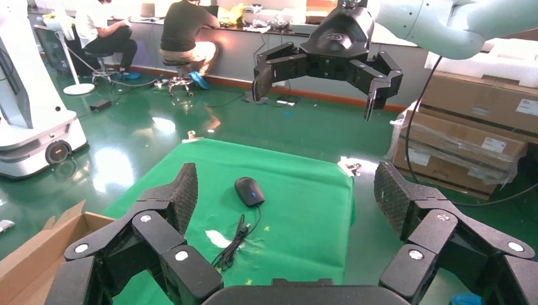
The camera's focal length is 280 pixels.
**Is the mouse at pixel (250,192) small enough across to fit a 4in opening?**
Yep.

